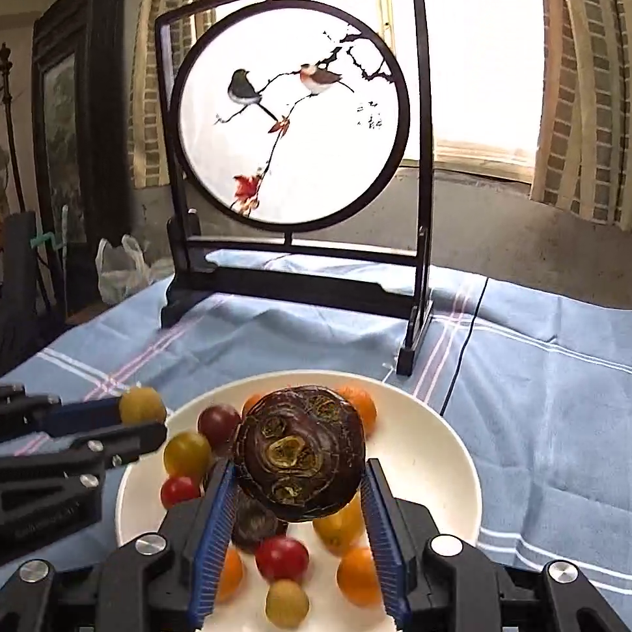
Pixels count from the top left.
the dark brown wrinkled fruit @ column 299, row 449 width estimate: 0.040 metres
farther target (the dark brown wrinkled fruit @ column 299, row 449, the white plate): the white plate
